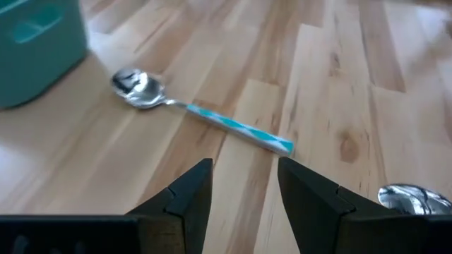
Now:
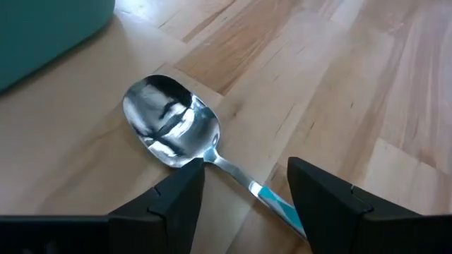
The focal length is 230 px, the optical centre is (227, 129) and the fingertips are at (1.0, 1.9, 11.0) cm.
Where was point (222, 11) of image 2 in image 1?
[154, 33]
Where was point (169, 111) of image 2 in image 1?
[132, 79]
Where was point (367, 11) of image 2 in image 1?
[243, 17]
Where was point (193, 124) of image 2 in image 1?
[146, 85]
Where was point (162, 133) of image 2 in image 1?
[131, 91]
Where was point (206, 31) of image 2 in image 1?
[147, 45]
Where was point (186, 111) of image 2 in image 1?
[140, 79]
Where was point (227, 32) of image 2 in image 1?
[159, 43]
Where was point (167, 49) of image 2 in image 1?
[125, 59]
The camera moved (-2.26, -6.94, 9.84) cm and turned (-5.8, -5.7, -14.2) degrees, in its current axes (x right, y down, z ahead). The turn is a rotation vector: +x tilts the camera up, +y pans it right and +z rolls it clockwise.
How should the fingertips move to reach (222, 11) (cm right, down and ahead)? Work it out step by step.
Match in image 1: (154, 33)
Lens distortion: small
Corrected for the turn = (154, 33) rotated by (5.8, 5.7, 14.2) degrees = (204, -6)
Shift in x = 204 - 222 = -18 px
Pixels from centre = 204 - 227 = -23 px
Depth = (focal length · move right - pixels from centre · move ahead) / shift = (230 · (-2.26) - (-23) · 9.84) / (-18) = (-519.8 - (-226.32)) / (-18) = -293.48 / (-18) = 16.3 cm
Right of the camera = (x - centre x) · depth / focal length = (222 - 227) · 16.3 / 230 = -0.4 cm
Down from the camera = (y - centre y) · depth / focal length = (11 - 129) · 16.3 / 230 = -8.4 cm
Offset = (right, down, depth) - fingertips = (-0.4, -8.4, 16.3) - (1.0, 1.9, 11.0) = (-1.4, -10.3, 5.3) cm
If I closed now, would that point be between the fingertips? no
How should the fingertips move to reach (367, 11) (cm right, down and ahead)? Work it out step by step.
Match in image 1: (243, 17)
Lens distortion: small
Corrected for the turn = (243, 17) rotated by (5.8, 5.7, 14.2) degrees = (300, -5)
Shift in x = 300 - 367 = -67 px
Pixels from centre = 300 - 227 = 73 px
Depth = (focal length · move right - pixels from centre · move ahead) / shift = (230 · (-2.26) - 73 · 9.84) / (-67) = (-519.8 - 718.32) / (-67) = -1238.12 / (-67) = 18.5 cm
Right of the camera ≈ 11.4 cm
Down from the camera ≈ -9.6 cm
Offset = (right, down, depth) - fingertips = (11.4, -9.6, 18.5) - (1.0, 1.9, 11.0) = (10.4, -11.5, 7.5) cm
If I closed now, would that point be between the fingertips? no
